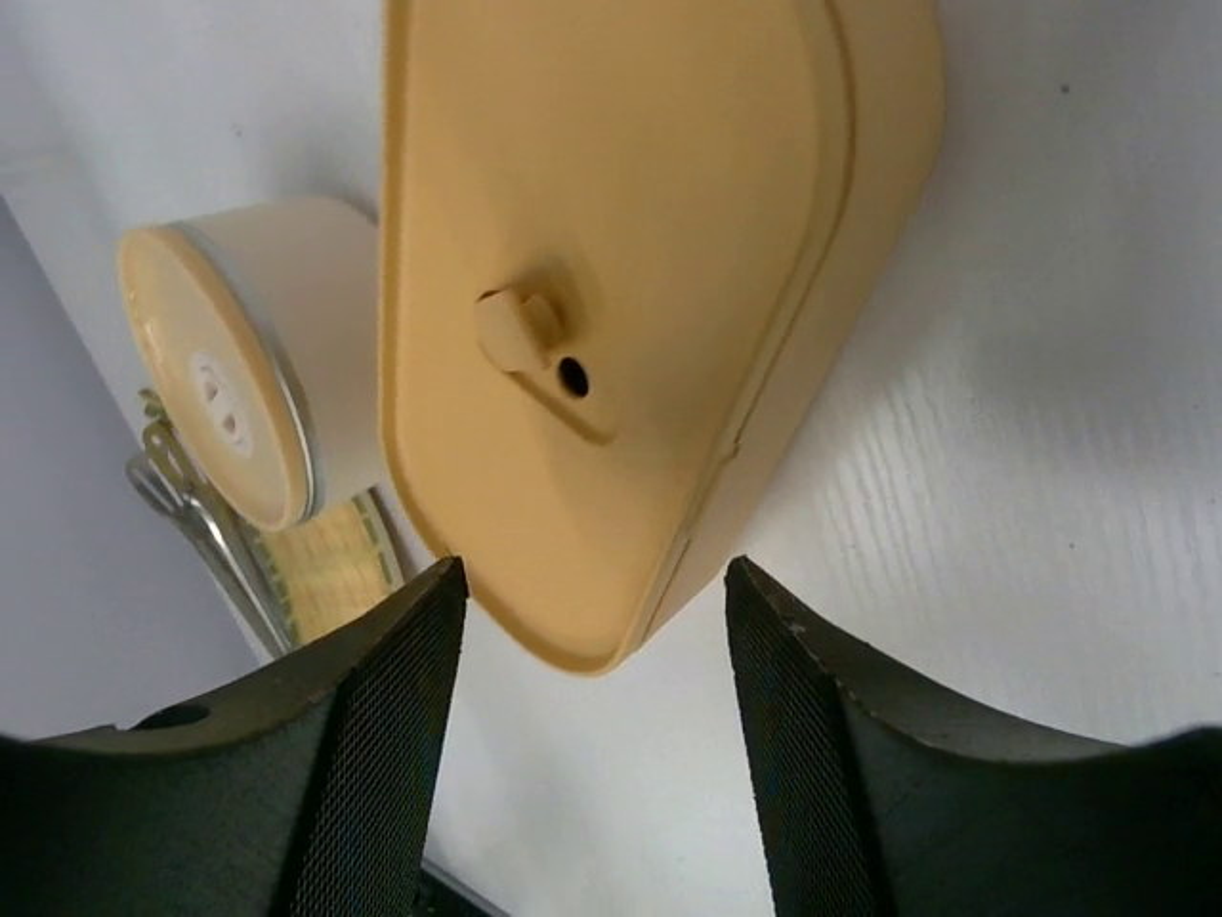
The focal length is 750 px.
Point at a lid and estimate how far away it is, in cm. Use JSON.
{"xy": [210, 363], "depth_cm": 26.6}
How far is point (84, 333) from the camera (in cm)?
68.0
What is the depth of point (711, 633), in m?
0.244
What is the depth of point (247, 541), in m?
0.545
